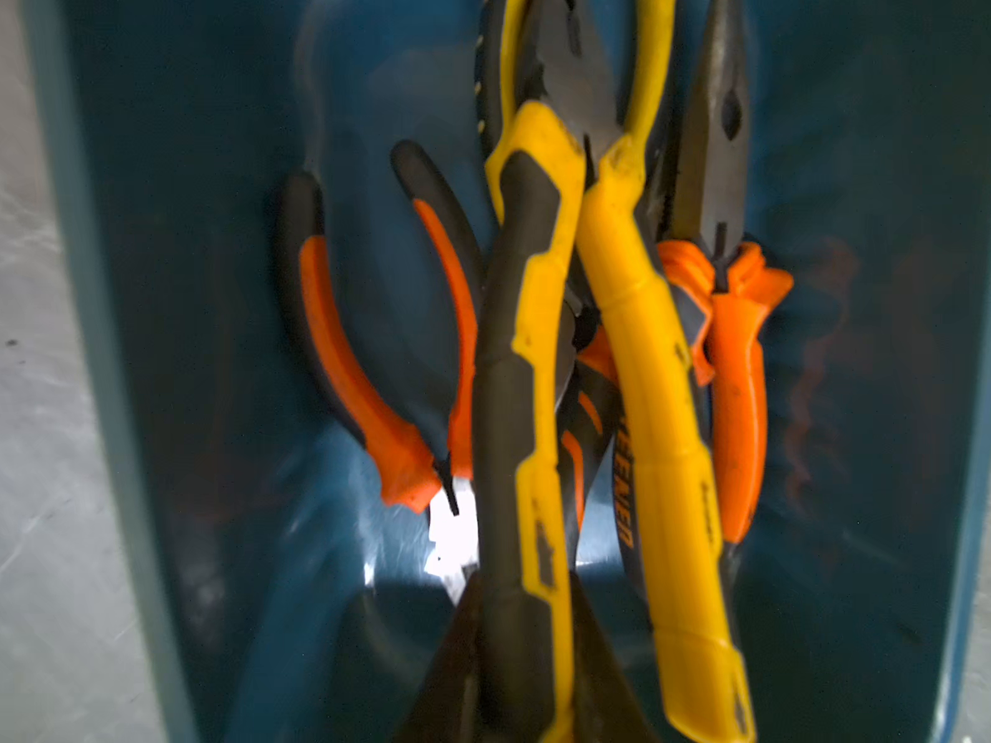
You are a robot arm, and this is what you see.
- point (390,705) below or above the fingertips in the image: Below.
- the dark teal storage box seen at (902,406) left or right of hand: Right.
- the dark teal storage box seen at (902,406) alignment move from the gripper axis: Right 91mm, up 33mm.
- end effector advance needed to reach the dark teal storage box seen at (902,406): 21mm.
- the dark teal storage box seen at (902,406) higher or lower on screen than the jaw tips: Higher.
